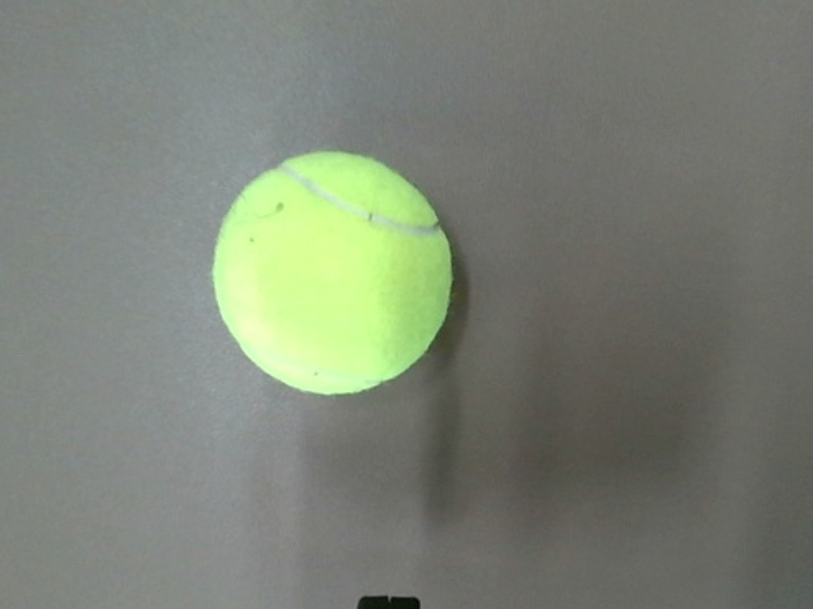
I'm wondering whether the tennis ball at 332,253 is less wide than 15 cm.
Yes.
